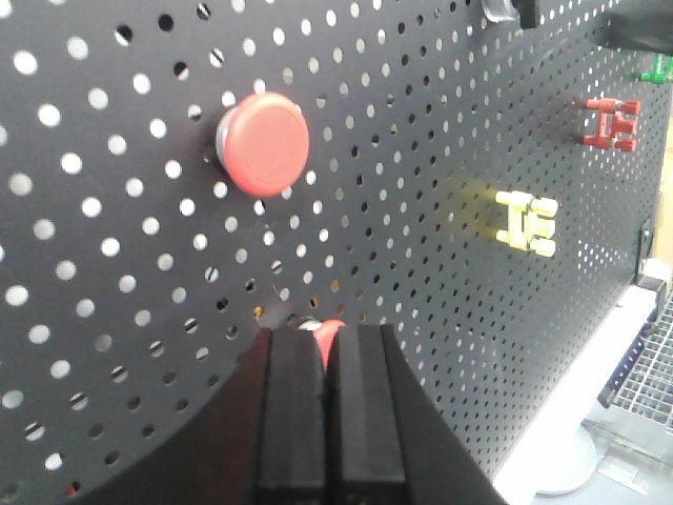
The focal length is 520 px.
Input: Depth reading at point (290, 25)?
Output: approx. 22.4 cm
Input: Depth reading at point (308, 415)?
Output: approx. 8.0 cm
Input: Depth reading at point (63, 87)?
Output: approx. 16.7 cm
